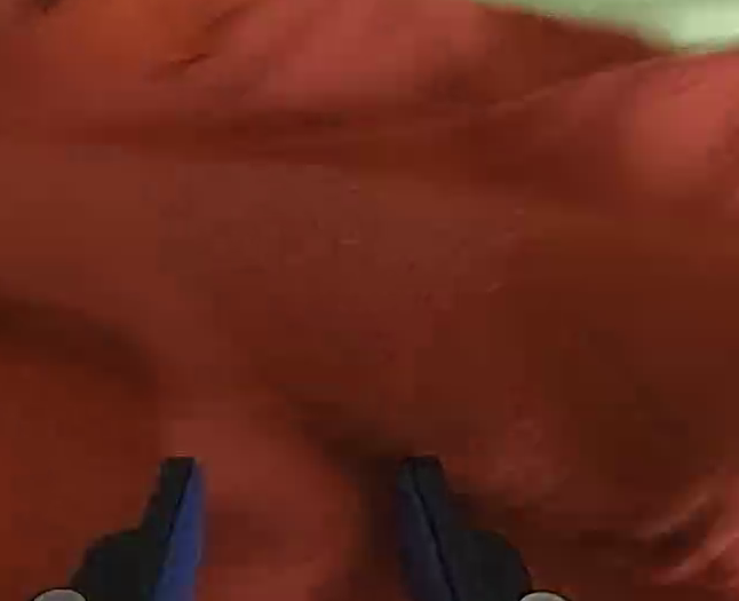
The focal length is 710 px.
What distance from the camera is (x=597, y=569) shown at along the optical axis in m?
0.118

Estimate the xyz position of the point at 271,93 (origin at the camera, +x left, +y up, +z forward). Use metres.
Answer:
(0.029, 0.063, 0.207)

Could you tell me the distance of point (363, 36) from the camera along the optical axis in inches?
8.25

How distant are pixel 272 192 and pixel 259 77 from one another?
0.074 metres

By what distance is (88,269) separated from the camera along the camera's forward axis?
153 millimetres

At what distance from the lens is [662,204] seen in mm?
163

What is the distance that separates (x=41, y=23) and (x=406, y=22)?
0.451 ft

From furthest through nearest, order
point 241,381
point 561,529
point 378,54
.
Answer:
point 378,54 → point 241,381 → point 561,529

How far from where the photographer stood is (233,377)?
0.478ft

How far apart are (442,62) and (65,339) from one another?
134mm

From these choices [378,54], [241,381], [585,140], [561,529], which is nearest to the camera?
[561,529]

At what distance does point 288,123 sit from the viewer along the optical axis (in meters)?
0.204

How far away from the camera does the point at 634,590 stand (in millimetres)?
113

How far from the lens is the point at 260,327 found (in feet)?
0.473

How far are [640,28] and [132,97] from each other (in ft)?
0.549

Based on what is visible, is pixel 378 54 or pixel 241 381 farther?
pixel 378 54

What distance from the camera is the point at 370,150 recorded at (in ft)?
0.632

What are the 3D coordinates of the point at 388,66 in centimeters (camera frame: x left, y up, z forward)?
(-0.7, 7.0, 20.6)

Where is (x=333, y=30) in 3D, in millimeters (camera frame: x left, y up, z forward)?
(10, 85, 211)

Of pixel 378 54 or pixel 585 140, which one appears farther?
pixel 378 54

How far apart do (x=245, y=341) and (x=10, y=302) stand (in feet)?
0.213

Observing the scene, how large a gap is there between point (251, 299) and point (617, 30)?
148mm
